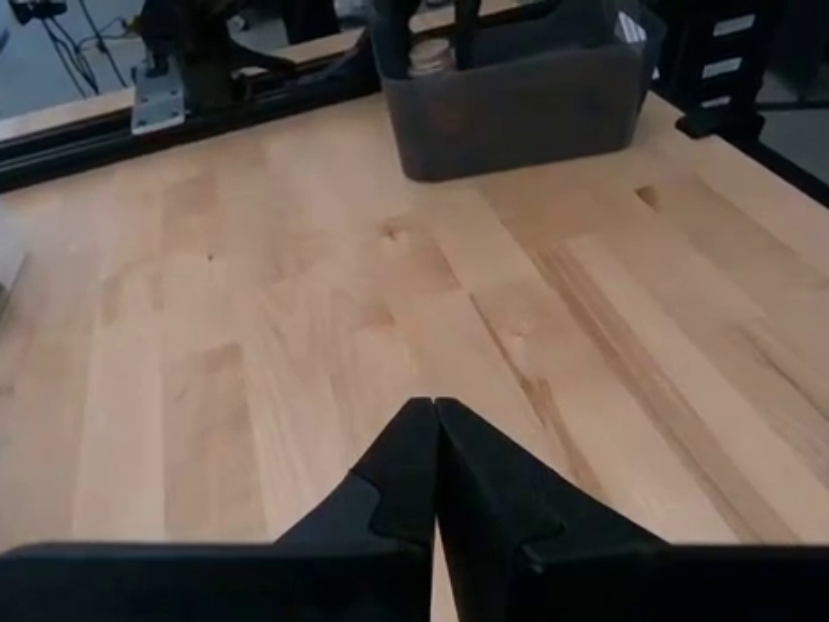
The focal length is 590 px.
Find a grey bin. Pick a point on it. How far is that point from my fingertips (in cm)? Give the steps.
Where the fingertips would meet: at (431, 432), depth ≈ 11.0 cm
Grey bin: at (539, 107), depth ≈ 40.1 cm
Forward = object depth - fingertip depth = 40.1 - 11.0 = 29.1 cm
Right of the fingertips ≈ 10.2 cm
Down from the fingertips ≈ -17.3 cm
Total distance = √(forward² + right² + down²) = √(29.1² + 10.2² + (-17.3)²) = 35.4 cm
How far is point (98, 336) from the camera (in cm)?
37.5
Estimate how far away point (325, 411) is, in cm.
30.7
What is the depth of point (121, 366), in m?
0.352
